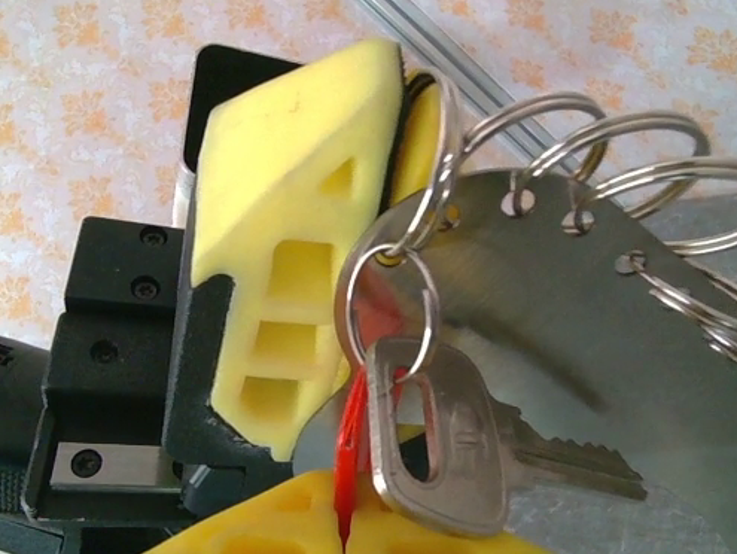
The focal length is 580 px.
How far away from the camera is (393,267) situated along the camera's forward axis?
0.081 meters

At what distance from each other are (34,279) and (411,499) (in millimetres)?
673

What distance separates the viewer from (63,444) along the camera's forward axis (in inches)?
4.63

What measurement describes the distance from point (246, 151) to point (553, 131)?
29.25 inches

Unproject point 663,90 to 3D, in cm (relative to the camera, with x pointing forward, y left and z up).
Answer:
(58.1, -29.1, 18.4)

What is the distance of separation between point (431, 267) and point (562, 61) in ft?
2.080

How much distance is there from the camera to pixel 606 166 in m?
0.749

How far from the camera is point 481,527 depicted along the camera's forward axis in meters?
0.070

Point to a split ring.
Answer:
(432,307)

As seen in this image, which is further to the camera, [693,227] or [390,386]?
[693,227]

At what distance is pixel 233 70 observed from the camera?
0.166 metres

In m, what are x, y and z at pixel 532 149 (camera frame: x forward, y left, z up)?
(0.777, -0.216, 0.168)

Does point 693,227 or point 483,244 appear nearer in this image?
point 483,244

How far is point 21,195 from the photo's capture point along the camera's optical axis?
62.1 centimetres

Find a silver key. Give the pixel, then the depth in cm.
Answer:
(442, 446), 7.6 cm

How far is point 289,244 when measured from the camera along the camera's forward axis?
0.272ft

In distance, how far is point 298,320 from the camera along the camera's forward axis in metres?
0.086

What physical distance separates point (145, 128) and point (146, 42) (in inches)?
3.82

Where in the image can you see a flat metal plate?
(584, 335)

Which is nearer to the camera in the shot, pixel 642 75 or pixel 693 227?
pixel 642 75
